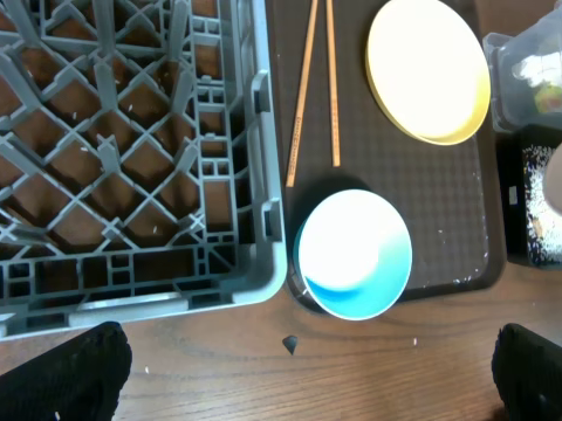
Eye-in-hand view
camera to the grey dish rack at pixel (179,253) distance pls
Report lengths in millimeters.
It's roughly 327 mm from the lens.

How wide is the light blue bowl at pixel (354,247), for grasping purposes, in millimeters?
Around 112 mm, I'd say.

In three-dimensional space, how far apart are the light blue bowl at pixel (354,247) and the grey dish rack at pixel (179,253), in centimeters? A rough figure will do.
They're about 17 cm apart.

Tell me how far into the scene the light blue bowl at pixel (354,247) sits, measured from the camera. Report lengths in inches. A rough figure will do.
Estimated at 16 in.

